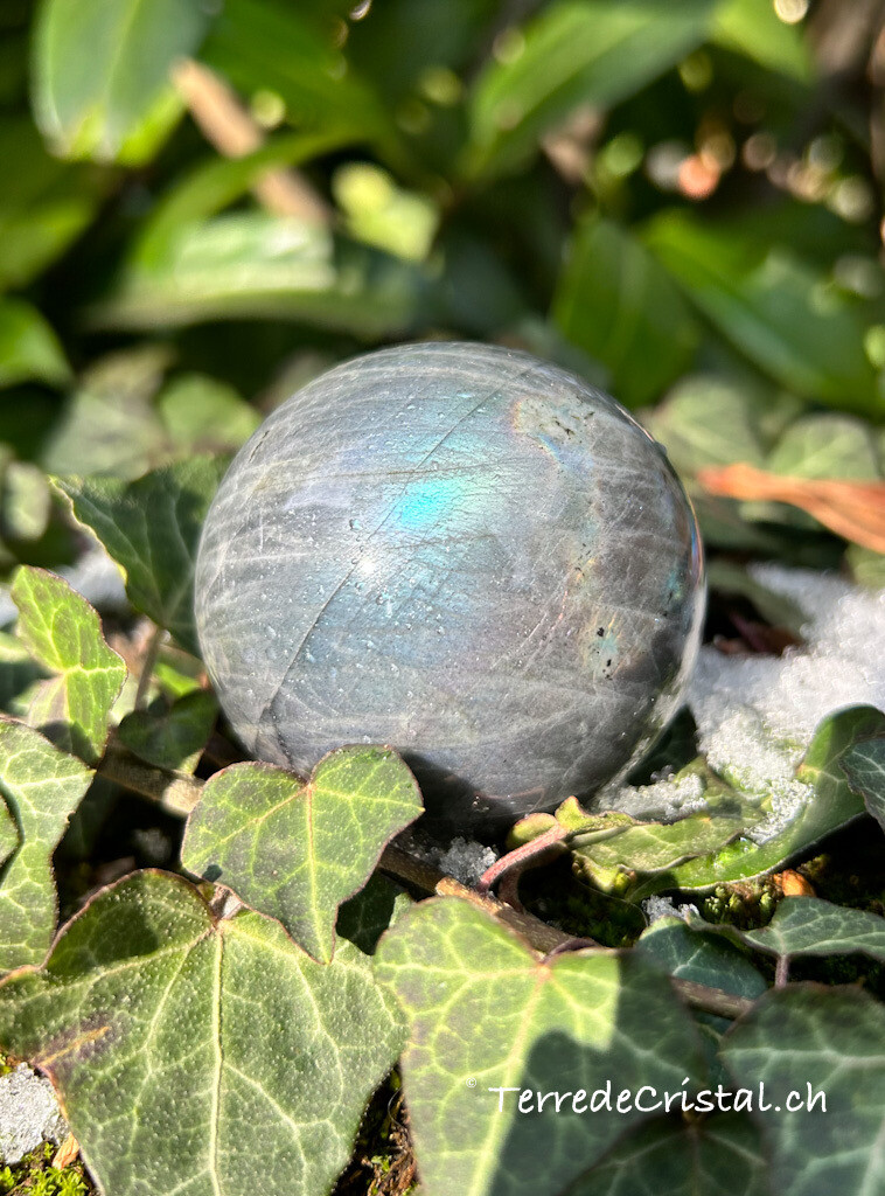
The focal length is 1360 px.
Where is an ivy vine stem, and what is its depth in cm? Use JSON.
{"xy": [409, 874], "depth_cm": 17.0}
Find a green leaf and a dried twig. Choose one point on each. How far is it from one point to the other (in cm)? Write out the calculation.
Green leaf: at (265, 279), depth ≈ 29.7 cm
Dried twig: at (244, 141), depth ≈ 31.9 cm
Gap in the image plane ≈ 3.8 cm
Depth gap = 31.9 - 29.7 = 2.2 cm
Distance = sqrt(gap in the image plane^2 + depth gap^2) = sqrt(3.8^2 + 2.2^2) = 4.4 cm
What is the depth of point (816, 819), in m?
0.173
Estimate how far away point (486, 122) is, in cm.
30.0
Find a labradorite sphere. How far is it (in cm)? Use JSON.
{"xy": [451, 581], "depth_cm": 16.0}
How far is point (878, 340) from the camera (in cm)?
30.6
